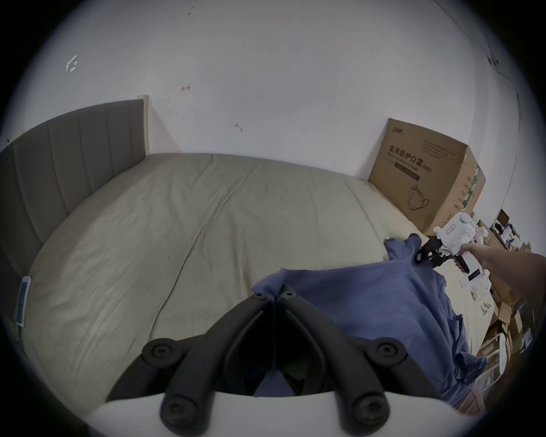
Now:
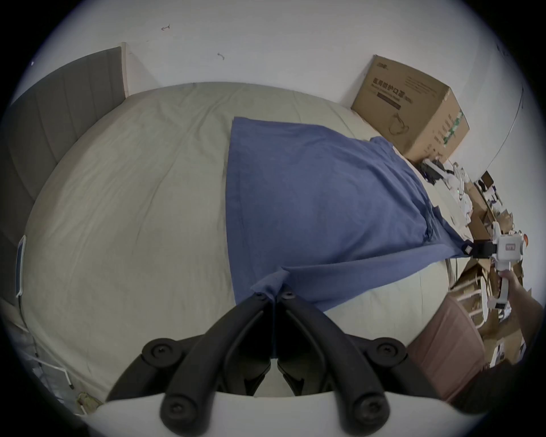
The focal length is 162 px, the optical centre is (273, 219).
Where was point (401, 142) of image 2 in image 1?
[421, 218]
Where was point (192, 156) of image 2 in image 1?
[194, 286]
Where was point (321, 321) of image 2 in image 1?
on the gripper
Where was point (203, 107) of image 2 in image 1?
[214, 199]
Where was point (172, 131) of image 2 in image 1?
[177, 234]
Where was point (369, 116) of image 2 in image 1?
[387, 189]
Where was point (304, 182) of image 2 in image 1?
hidden
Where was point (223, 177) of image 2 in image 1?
hidden
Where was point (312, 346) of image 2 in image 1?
on the gripper
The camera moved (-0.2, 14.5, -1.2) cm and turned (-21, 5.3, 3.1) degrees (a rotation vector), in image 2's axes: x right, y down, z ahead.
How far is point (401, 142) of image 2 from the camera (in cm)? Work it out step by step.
Match in image 1: (421, 218)
Lens distortion: too large to triangulate
Depth ≈ 61.8 cm
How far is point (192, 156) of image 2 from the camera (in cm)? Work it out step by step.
Match in image 1: (194, 286)
Lens distortion: too large to triangulate
Depth ≈ 25.9 cm
